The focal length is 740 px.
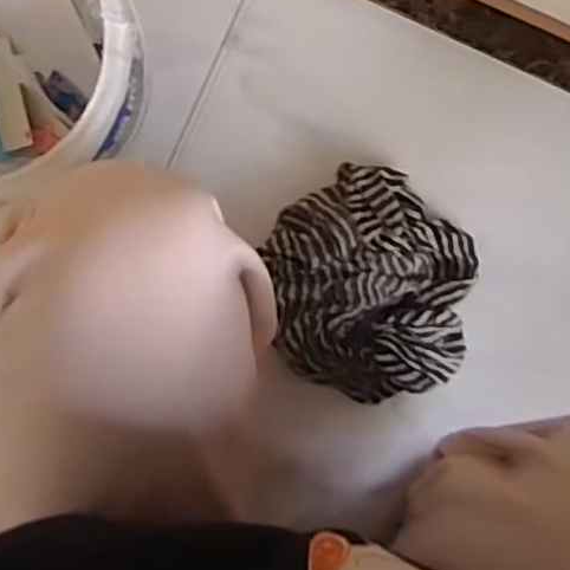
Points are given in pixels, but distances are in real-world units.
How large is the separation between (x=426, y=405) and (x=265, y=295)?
27.9 centimetres

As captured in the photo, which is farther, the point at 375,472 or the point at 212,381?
the point at 375,472

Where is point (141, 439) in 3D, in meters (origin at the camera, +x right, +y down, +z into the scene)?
(-0.075, 0.080, 0.402)

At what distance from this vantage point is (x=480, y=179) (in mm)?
675

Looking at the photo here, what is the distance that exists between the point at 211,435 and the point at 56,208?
154 mm

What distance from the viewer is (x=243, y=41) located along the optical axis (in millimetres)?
697

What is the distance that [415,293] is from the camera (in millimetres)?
682

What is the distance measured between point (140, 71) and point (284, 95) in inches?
5.90

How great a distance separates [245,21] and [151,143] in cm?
14.7

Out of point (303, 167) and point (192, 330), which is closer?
point (192, 330)

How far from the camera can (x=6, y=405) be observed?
38.2cm

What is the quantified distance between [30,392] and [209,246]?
11.1cm

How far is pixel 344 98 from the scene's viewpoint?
69.5cm

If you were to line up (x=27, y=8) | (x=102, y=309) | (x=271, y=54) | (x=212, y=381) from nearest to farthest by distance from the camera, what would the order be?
1. (x=102, y=309)
2. (x=212, y=381)
3. (x=27, y=8)
4. (x=271, y=54)

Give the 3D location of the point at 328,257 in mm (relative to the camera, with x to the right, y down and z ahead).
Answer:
(39, -25, 658)

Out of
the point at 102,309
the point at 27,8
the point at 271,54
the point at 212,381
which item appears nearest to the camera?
the point at 102,309

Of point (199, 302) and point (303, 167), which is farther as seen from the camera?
point (303, 167)

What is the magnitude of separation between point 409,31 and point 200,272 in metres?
0.40

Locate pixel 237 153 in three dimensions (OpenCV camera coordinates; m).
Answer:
(-0.046, -0.128, 0.714)

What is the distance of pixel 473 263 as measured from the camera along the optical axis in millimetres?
688

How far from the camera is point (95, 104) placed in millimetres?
517

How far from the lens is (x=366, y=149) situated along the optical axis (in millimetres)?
703

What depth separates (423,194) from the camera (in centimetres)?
69.7
